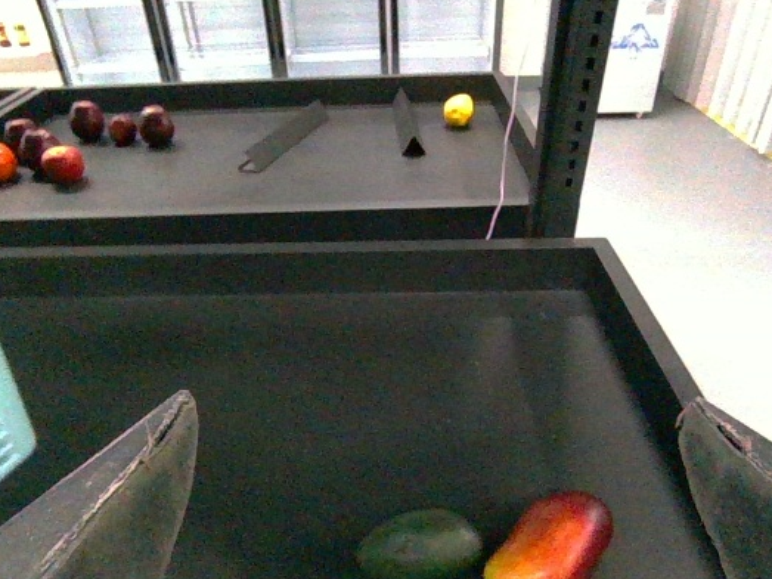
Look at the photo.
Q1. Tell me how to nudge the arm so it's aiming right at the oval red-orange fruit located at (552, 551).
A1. 11.7 cm right, 33.3 cm down

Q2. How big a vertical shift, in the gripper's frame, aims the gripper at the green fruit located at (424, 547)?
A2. 33.8 cm down

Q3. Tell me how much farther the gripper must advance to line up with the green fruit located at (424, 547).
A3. 21.9 cm

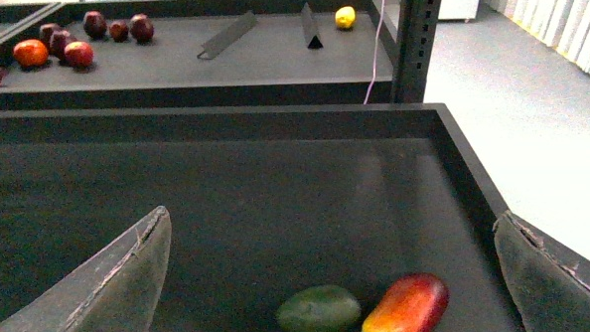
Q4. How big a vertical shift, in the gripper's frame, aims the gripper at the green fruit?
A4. 33.8 cm down

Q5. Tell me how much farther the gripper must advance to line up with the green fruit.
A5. 22.1 cm

